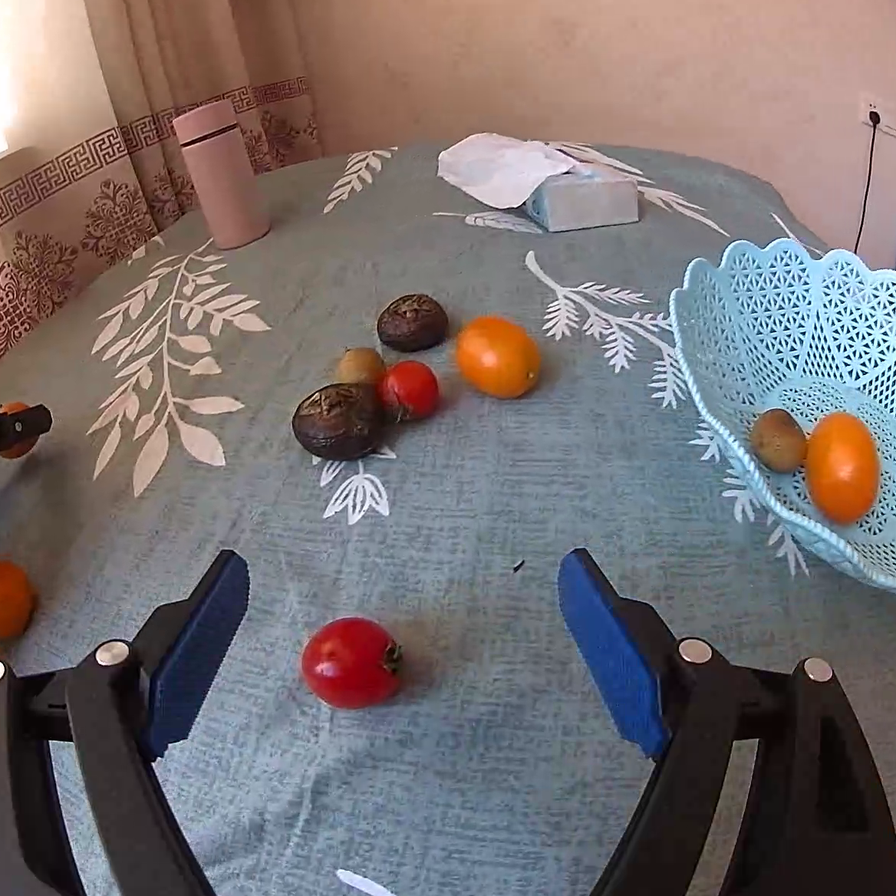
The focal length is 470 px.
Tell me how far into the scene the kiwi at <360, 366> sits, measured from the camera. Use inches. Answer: 9 in
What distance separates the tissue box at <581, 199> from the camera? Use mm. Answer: 331 mm
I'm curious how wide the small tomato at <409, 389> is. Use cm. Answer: 3 cm
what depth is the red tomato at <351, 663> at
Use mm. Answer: 121 mm
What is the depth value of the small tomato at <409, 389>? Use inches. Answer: 8 in
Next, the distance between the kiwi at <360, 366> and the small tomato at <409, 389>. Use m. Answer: 0.03 m
